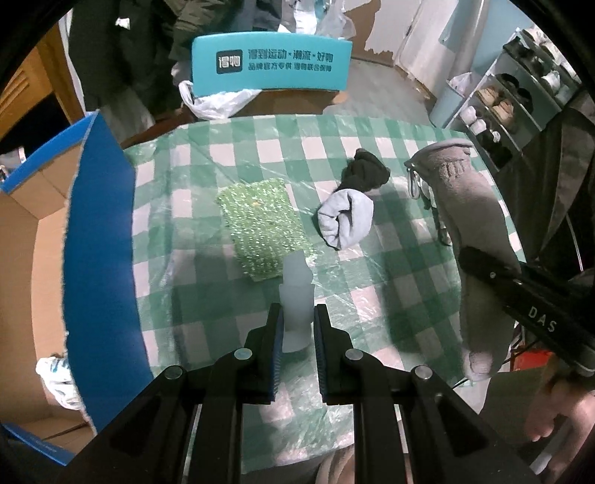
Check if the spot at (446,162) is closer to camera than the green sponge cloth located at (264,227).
yes
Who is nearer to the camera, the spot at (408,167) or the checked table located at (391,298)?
the spot at (408,167)
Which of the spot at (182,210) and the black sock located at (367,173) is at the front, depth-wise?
the spot at (182,210)
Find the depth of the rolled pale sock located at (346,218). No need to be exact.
22 cm
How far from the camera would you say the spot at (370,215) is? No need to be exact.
23 cm
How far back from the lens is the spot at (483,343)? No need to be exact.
11 cm
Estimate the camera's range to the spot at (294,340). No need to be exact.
12 cm
